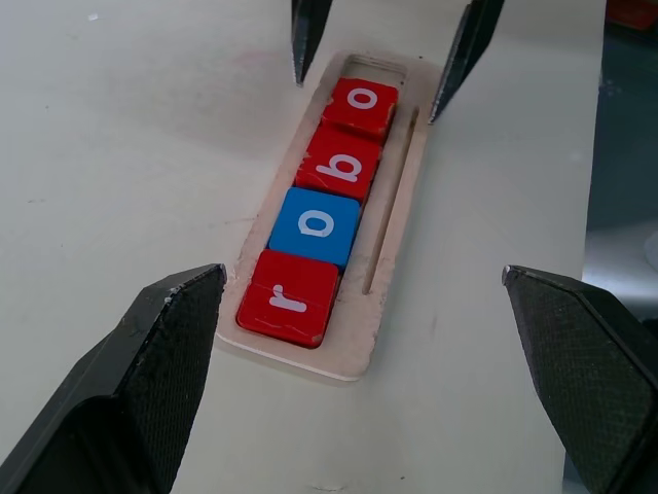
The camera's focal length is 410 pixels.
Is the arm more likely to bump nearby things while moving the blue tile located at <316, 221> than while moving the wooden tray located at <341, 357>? no
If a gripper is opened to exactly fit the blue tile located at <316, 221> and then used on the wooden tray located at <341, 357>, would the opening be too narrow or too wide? too narrow
